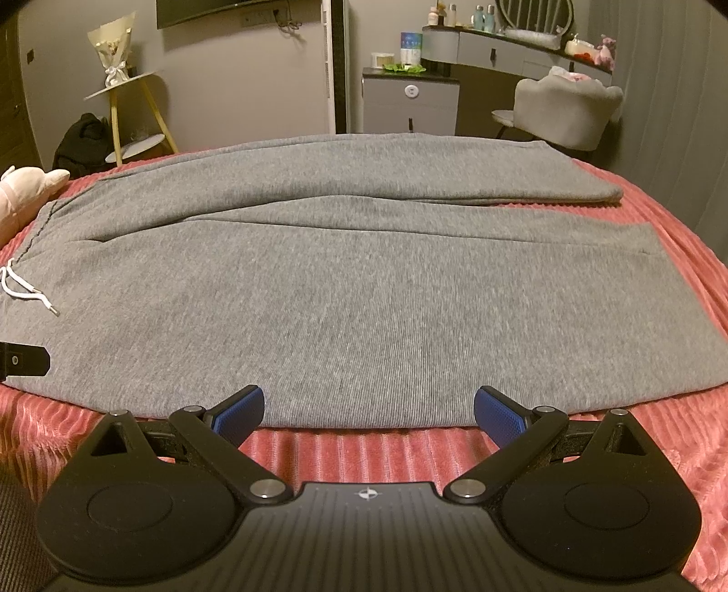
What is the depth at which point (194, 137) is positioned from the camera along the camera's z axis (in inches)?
65.37

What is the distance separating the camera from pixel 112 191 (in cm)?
43.9

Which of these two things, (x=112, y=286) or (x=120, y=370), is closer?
(x=120, y=370)

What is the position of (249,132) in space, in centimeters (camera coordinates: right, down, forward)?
(-65.8, -101.2, 167.7)

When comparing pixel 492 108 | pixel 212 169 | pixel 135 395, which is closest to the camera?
pixel 135 395

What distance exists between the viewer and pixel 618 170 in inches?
45.03

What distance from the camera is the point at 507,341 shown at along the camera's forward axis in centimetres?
23.1

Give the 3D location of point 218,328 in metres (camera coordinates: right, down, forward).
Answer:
(-0.113, 0.013, 0.246)

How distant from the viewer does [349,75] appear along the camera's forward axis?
135.2cm

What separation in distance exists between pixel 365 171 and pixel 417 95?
1078 mm

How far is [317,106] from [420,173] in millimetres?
1542

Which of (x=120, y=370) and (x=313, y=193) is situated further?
(x=313, y=193)

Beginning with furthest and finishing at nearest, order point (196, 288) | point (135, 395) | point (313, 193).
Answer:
point (313, 193)
point (196, 288)
point (135, 395)

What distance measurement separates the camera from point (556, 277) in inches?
11.04

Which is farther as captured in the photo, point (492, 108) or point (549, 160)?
point (492, 108)

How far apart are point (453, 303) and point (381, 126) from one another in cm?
126.9

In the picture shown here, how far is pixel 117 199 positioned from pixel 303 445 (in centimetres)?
46.0

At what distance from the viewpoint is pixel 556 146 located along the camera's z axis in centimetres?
114.1

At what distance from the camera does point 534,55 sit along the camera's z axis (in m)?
1.007

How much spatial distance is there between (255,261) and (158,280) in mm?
103

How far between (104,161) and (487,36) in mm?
2047

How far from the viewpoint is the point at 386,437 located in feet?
0.634

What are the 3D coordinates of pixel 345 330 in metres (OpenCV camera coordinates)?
(-0.014, 0.014, 0.241)
